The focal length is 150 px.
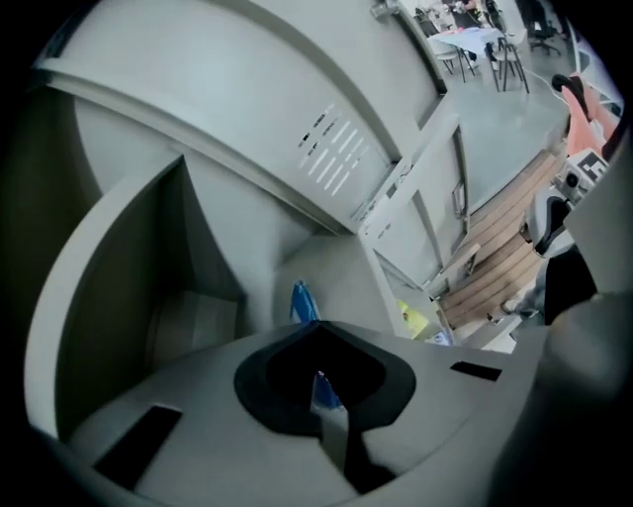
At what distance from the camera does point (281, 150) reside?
10.9cm

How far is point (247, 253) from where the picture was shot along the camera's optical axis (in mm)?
247

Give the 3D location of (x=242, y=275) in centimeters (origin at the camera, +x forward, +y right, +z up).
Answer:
(29.5, -15.7, -4.9)

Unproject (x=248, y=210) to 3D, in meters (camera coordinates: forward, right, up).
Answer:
(0.180, -0.088, 0.055)

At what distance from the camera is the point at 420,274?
382 mm

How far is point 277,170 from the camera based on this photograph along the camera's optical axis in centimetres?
10.4

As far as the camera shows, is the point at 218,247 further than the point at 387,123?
Yes

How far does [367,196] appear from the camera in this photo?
16.4 cm

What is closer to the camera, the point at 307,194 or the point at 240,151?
the point at 240,151

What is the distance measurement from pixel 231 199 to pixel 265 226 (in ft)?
0.192

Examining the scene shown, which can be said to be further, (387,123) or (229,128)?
(387,123)

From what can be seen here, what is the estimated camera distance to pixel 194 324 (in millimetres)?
294

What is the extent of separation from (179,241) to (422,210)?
39.9 centimetres

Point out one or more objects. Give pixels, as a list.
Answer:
- blue packet [303,301]

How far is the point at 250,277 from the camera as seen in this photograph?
0.996ft

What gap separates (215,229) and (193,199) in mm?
54

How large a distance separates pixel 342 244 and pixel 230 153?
0.146m

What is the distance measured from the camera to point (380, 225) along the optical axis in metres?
0.189
